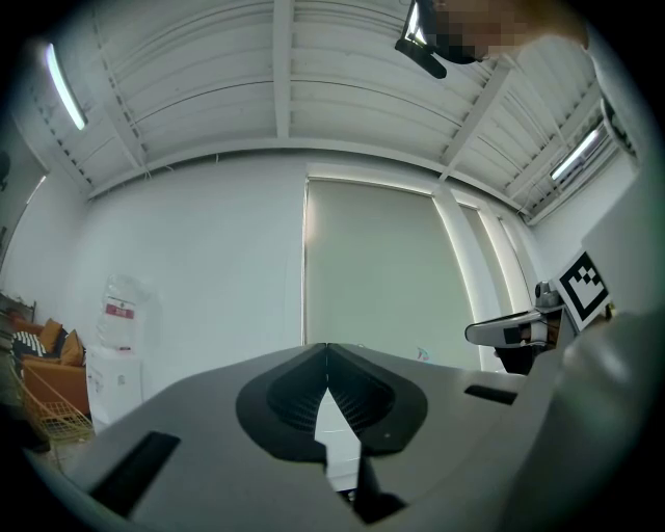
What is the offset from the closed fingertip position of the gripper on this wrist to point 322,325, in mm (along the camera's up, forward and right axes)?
(-331, 840, -64)

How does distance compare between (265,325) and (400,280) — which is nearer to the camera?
(265,325)

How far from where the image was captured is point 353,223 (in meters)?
1.321

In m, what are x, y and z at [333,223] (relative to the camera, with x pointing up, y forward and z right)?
(0.347, 1.288, 0.013)

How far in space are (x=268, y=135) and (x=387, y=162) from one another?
1310 millimetres

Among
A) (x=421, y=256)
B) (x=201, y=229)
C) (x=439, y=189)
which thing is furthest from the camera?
(x=439, y=189)

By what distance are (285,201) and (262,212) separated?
19.5 centimetres

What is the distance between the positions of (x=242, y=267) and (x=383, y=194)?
1.515 meters

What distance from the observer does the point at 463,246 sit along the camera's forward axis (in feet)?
4.419

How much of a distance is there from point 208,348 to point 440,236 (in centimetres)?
212.4

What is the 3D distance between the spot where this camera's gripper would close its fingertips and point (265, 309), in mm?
795

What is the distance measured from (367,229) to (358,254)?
0.897 ft

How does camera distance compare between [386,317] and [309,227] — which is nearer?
[386,317]

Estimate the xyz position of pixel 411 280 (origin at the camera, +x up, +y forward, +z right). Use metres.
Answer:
(-0.122, 1.182, 0.652)

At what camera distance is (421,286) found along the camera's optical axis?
3.854ft

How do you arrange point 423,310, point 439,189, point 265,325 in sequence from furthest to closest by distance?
point 439,189, point 423,310, point 265,325

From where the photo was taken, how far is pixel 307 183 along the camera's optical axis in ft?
4.703

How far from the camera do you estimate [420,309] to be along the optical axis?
1091 millimetres

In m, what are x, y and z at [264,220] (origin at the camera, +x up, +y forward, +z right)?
(0.309, 1.019, -0.466)

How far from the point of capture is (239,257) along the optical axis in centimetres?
88.7

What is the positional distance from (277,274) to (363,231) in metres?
0.799

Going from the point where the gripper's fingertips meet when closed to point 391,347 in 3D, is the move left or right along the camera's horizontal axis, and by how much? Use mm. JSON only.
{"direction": "right", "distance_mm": 395}

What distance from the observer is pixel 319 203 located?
1.366 m

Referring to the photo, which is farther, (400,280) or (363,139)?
(363,139)

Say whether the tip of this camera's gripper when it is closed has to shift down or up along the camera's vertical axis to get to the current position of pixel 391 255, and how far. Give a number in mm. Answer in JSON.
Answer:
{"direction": "up", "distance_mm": 136}

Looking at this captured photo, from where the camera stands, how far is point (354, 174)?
58.77 inches

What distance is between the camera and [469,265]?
4.168ft
